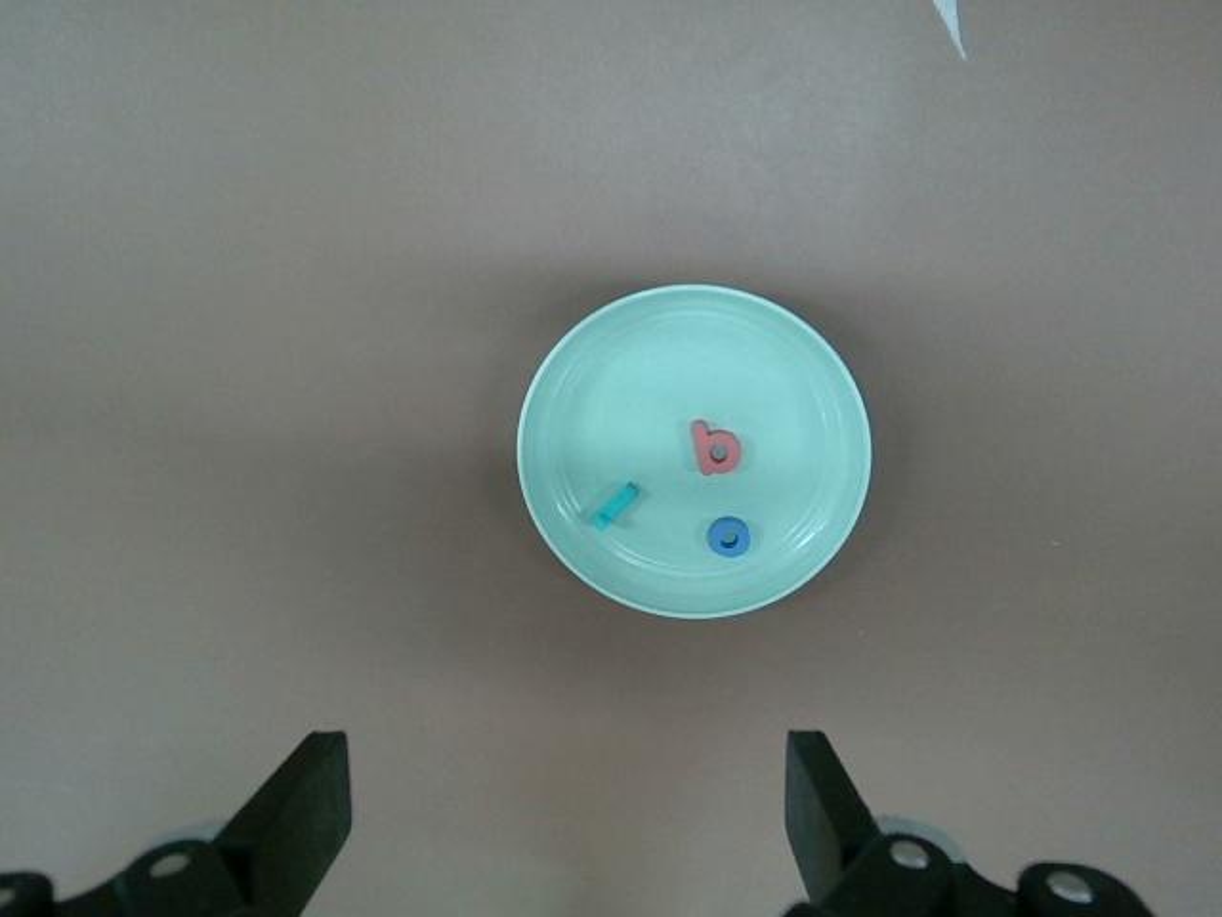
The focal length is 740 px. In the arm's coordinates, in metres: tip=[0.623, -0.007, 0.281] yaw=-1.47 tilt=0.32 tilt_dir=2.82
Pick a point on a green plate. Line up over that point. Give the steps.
Green plate: pixel (673, 358)
Going straight down, the gripper lands at: (664, 392)
Error right in the image ≈ 0.005 m
Error up in the image ≈ 0.020 m
Image right, in the arm's axes = (cos(yaw), sin(yaw)) = (cos(-1.47), sin(-1.47)) = (0.101, -0.995)
Image up, in the arm's axes = (-sin(yaw), cos(yaw)) = (0.995, 0.101)
Move = error right × image right + error up × image up = 0.005 × (0.101, -0.995) + 0.020 × (0.995, 0.101) = (0.020, -0.003) m
Goal = tip + move = (0.623, -0.007) + (0.020, -0.003) = (0.643, -0.010) m
Distance to move = √(0.020² + (-0.003)²) = 0.02022 m
Lined up before moving (within 0.02 m)? 0.02022 ≥ 0.02, so no
